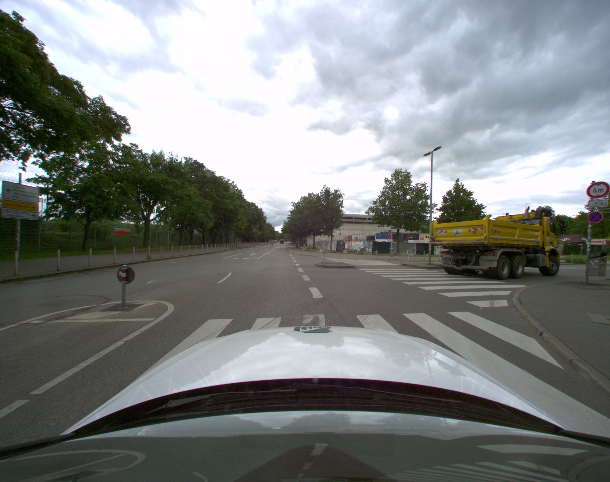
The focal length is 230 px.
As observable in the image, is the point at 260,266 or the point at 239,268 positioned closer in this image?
the point at 239,268

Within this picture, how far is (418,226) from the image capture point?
27718 millimetres

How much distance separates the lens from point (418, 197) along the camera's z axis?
29.0 m

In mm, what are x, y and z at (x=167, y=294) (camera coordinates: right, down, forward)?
(-4161, 1579, 6696)

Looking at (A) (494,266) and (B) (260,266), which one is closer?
(A) (494,266)

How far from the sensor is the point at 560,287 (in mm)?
7461

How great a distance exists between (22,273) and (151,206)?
1966 cm

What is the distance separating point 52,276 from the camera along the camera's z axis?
30.9 ft

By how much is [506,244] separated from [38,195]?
26.5 metres

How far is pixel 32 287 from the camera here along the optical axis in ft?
24.2

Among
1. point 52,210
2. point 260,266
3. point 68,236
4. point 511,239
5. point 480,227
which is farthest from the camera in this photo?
point 68,236

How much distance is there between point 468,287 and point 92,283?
13197 millimetres

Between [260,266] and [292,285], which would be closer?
[292,285]

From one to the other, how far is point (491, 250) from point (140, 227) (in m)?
38.9

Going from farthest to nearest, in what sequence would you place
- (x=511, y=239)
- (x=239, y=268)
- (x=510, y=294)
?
(x=239, y=268), (x=511, y=239), (x=510, y=294)

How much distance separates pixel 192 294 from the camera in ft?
21.8

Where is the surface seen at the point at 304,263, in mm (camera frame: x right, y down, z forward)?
(-336, 1735, 17139)

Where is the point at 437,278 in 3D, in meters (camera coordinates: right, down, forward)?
(5.62, 1.66, 9.98)

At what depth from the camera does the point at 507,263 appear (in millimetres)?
9996

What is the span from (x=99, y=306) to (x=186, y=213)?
33.5m

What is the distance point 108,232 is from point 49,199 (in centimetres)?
865

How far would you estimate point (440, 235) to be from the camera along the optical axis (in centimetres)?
1102

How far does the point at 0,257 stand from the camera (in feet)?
44.8
